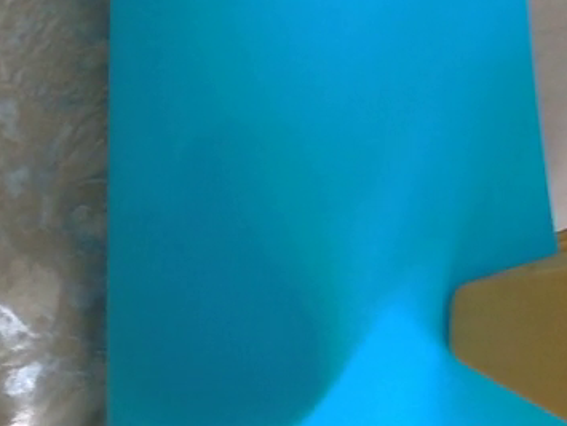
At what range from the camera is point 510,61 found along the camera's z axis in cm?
12.4

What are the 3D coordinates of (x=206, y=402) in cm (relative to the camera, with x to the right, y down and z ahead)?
(-1.3, 3.2, 10.4)

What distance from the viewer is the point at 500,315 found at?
0.12 m

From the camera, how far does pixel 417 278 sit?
0.393 ft

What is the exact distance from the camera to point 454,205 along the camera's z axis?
12.2 centimetres

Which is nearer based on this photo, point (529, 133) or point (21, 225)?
point (21, 225)

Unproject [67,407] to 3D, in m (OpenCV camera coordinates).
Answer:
(-0.038, 0.034, 0.105)

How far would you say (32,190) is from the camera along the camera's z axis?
0.10m

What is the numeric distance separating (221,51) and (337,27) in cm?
2.2

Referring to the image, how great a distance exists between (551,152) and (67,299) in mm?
155

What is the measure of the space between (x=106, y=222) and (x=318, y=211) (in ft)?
0.12

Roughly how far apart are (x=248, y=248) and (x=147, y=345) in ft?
0.08

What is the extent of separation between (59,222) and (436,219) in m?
0.07

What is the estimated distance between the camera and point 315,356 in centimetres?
11.2

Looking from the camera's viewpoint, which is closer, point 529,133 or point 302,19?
point 302,19

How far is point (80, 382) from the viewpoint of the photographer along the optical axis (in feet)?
0.35

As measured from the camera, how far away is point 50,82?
93mm

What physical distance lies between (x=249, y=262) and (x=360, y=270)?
0.02 m

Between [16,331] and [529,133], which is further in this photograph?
[529,133]

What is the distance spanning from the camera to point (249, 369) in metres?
0.11

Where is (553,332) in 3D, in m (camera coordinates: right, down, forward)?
(0.047, 0.021, 0.109)
